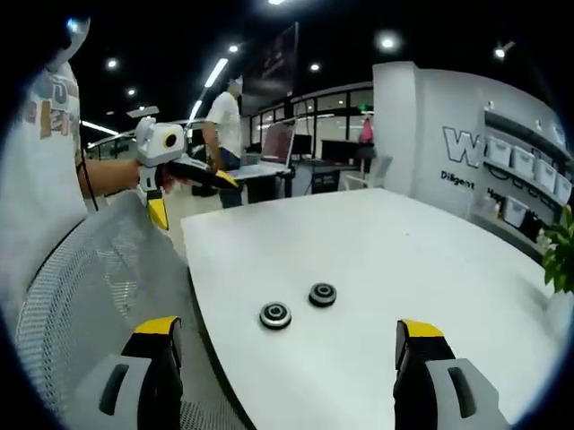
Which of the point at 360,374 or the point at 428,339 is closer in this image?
the point at 428,339

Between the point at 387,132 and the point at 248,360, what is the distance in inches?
99.06

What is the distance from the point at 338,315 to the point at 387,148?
2327 millimetres

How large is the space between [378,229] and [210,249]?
484mm

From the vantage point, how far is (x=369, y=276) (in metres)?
0.343

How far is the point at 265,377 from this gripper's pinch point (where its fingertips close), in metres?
0.120

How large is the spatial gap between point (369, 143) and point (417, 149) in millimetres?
652

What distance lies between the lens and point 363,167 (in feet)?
7.646

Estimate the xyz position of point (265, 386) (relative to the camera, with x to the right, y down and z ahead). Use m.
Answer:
(-0.026, 0.176, 0.154)

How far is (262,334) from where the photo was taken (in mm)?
223

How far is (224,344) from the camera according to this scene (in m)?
0.202

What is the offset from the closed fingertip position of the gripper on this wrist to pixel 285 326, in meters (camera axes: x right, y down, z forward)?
(-0.009, 0.075, 0.110)

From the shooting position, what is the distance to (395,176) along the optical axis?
193.8cm

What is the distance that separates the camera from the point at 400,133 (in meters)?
1.766

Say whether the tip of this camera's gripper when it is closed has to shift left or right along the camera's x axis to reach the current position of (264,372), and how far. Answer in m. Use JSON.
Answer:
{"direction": "left", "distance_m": 0.033}

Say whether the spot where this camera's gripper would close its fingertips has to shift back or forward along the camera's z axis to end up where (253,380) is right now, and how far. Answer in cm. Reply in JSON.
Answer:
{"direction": "forward", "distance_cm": 3.4}

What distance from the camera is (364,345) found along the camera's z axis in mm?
203

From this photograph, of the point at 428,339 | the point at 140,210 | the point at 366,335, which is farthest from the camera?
the point at 140,210

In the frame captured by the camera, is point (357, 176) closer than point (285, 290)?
No

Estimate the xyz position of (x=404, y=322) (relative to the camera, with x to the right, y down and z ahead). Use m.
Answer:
(0.071, 0.059, 0.091)

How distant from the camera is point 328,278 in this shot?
0.340 meters

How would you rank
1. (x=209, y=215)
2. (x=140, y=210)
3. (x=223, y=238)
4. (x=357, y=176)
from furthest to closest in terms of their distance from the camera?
(x=357, y=176) → (x=209, y=215) → (x=223, y=238) → (x=140, y=210)

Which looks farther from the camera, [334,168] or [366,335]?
[334,168]

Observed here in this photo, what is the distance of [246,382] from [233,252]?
0.292 metres

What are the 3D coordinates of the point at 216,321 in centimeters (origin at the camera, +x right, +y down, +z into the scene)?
(-10.5, 13.6, 23.6)

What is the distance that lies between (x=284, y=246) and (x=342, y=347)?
10.74 inches

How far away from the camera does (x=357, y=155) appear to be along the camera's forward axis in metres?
2.323
